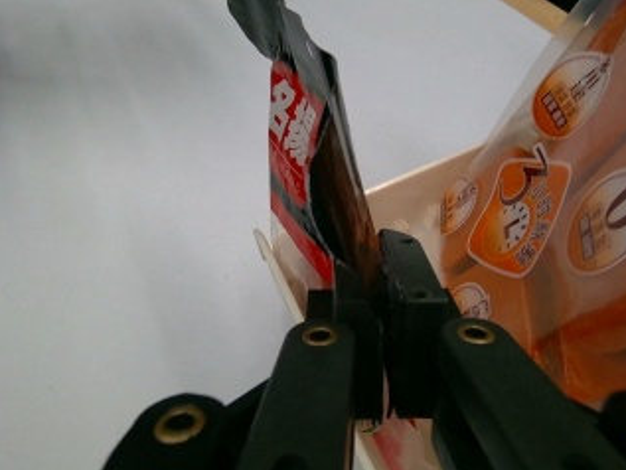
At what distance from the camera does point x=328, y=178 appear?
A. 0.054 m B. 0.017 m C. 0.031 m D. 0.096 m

D. 0.096 m

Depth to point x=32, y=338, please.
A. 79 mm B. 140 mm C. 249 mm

C. 249 mm

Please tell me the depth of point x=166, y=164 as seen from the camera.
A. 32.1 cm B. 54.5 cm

A. 32.1 cm

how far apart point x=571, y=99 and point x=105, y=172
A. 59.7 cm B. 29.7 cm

B. 29.7 cm

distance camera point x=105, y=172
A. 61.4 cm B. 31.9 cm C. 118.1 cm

B. 31.9 cm

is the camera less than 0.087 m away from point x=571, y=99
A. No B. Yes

A. No

